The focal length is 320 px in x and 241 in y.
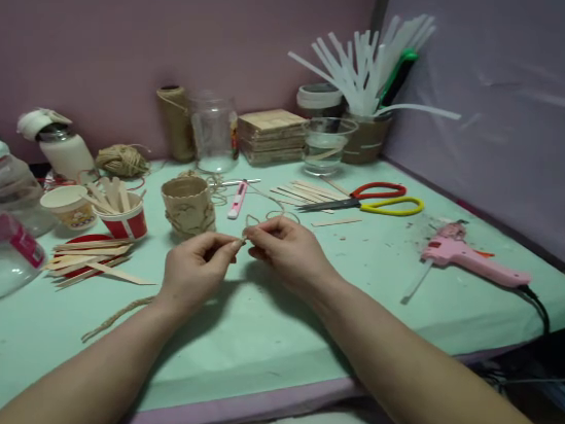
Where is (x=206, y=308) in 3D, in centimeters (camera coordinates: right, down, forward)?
(-9.0, 15.2, 36.9)

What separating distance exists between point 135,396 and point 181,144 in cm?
57.7

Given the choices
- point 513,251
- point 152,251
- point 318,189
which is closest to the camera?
point 152,251

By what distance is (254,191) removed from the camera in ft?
1.944

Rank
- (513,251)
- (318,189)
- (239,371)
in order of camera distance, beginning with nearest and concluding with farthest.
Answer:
(239,371) → (513,251) → (318,189)

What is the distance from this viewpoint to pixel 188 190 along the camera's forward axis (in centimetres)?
44.9

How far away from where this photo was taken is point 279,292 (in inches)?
15.97

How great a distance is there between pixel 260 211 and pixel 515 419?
1.294 ft

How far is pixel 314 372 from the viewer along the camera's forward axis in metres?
0.333

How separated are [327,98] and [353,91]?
0.055 meters

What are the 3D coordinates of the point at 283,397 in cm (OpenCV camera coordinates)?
(0.0, 23.7, 31.2)

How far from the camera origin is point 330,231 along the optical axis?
0.518 m

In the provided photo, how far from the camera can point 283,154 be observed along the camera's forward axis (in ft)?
2.292

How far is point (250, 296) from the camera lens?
396 mm

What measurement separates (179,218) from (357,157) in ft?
1.376

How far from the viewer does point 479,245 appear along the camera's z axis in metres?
0.507

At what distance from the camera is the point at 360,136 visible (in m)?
0.668

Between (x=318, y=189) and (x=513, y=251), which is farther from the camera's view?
(x=318, y=189)

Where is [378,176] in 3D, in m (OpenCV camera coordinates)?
(0.174, -0.088, 0.666)

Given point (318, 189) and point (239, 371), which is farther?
point (318, 189)

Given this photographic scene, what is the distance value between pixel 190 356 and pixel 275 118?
0.566 m

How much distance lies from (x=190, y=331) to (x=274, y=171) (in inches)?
17.41
